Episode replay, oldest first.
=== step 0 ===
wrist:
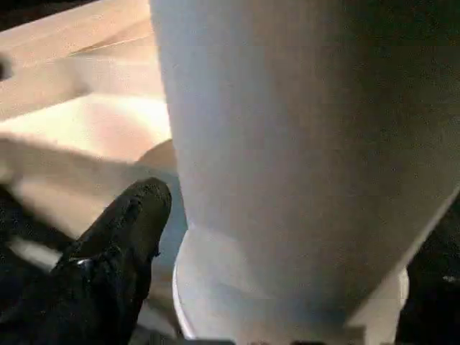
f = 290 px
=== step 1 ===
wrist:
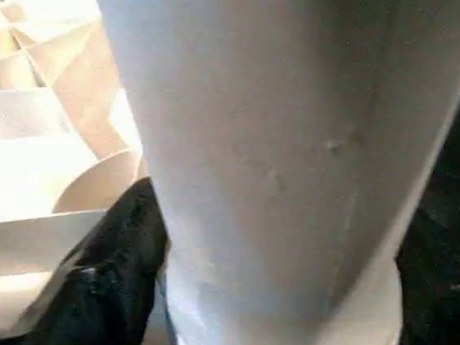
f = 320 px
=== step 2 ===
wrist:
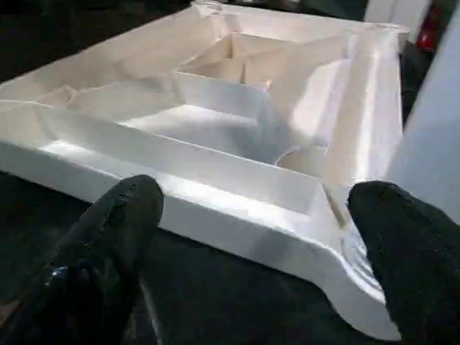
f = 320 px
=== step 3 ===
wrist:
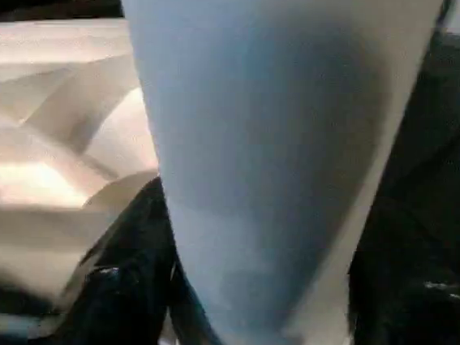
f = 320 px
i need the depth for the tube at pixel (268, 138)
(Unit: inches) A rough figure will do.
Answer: about 2 inches
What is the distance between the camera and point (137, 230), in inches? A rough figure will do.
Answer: about 3 inches
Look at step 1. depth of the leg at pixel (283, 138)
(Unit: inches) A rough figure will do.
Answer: about 2 inches
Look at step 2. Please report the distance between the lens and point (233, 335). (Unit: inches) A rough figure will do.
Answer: about 7 inches
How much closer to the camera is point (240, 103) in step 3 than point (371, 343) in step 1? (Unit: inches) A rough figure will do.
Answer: 1 inch
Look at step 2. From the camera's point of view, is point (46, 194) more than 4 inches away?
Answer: yes
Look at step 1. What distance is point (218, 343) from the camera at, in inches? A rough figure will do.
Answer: about 3 inches
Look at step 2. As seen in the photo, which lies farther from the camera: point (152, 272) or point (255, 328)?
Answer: point (152, 272)
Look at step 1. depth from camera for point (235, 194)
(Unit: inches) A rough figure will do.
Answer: about 2 inches
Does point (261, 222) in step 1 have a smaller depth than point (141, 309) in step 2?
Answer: yes
